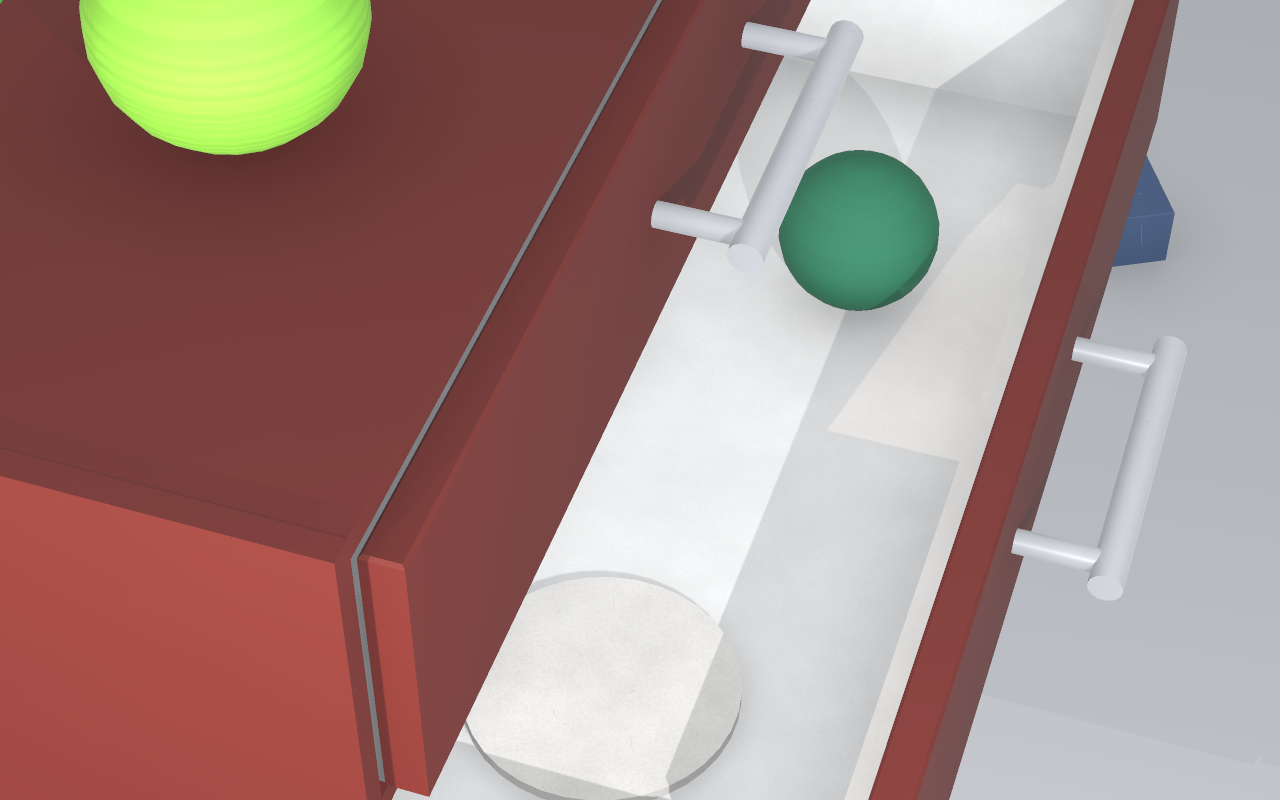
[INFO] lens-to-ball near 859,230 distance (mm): 873
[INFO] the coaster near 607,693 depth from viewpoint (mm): 788
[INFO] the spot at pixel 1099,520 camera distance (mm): 992
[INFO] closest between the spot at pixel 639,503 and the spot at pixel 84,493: spot at pixel 84,493
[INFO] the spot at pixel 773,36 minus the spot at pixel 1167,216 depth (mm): -291
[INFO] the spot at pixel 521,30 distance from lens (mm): 705
